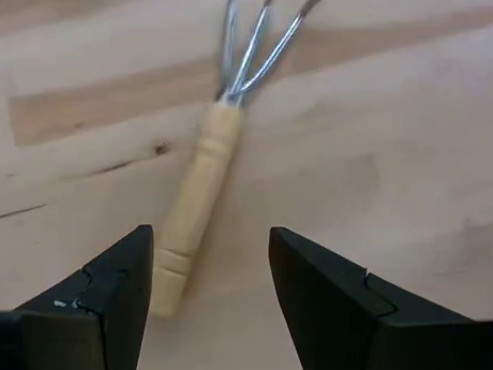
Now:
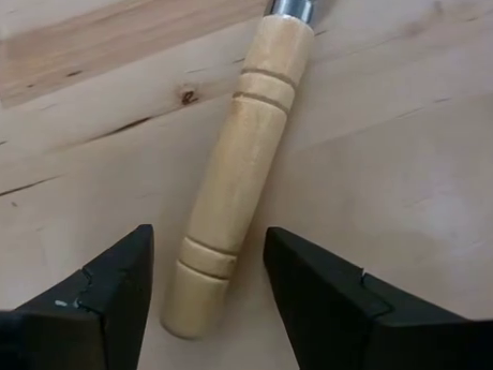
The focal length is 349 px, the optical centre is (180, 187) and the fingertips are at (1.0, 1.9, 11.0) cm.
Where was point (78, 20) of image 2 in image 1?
[83, 89]
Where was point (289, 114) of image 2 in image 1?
[229, 164]
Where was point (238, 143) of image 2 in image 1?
[195, 181]
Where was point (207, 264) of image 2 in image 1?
[170, 263]
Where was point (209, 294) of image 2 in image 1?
[171, 285]
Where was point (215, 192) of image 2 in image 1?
[178, 213]
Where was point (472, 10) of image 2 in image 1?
[337, 107]
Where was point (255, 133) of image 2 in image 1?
[207, 175]
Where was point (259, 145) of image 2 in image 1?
[210, 183]
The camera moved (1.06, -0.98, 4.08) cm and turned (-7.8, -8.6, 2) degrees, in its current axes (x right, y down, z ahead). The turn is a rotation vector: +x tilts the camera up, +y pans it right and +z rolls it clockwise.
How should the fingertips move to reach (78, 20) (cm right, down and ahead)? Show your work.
Same point in image 1: (83, 89)
Lens distortion: small
With the camera's turn undone = (83, 89) rotated by (7.8, 8.6, -2) degrees = (130, 42)
Disparity in x = 130 - 78 = 52 px
Pixels from centre = 130 - 180 = -50 px
Depth = (focal length * move right - pixels from centre * move ahead) / disparity = (349 * 1.06 - (-50) * 4.08) / 52 = (369.94 - (-204)) / 52 = 573.94 / 52 = 11.0 cm
Right of the camera = (x - centre x) * depth / focal length = (78 - 180) * 11.0 / 349 = -3.2 cm
Down from the camera = (y - centre y) * depth / focal length = (20 - 187) * 11.0 / 349 = -5.3 cm
Offset = (right, down, depth) - fingertips = (-3.2, -5.3, 11.0) - (1.0, 1.9, 11.0) = (-4.2, -7.2, 0.0) cm
Between the fingers? no
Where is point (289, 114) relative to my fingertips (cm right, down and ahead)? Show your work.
Same point in image 1: (229, 164)
Lens distortion: small
With the camera's turn undone = (229, 164) rotated by (7.8, 8.6, -2) degrees = (284, 111)
Disparity in x = 284 - 289 = -5 px, too small to triangulate
Depth by eye: about 10.0 cm
Right of the camera = (x - centre x) * depth / focal length = (289 - 180) * 10.0 / 349 = 3.1 cm
Down from the camera = (y - centre y) * depth / focal length = (114 - 187) * 10.0 / 349 = -2.1 cm
Offset = (right, down, depth) - fingertips = (3.1, -2.1, 10.0) - (1.0, 1.9, 11.0) = (2.1, -4.0, -1.0) cm
Between the fingers? no
